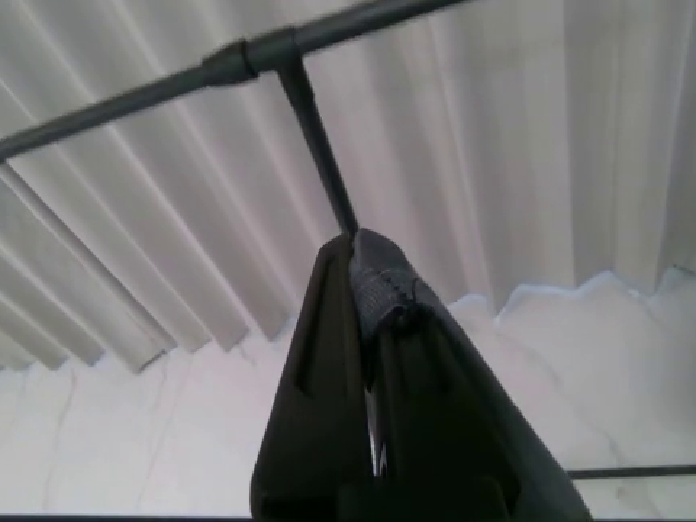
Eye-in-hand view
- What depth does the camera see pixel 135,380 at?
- 172.8 cm
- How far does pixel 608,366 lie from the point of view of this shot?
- 128.8 cm
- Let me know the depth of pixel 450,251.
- 144.6 cm
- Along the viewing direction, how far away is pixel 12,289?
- 161.6 cm
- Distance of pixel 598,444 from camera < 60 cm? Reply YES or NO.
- NO
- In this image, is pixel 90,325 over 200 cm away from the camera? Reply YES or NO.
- NO
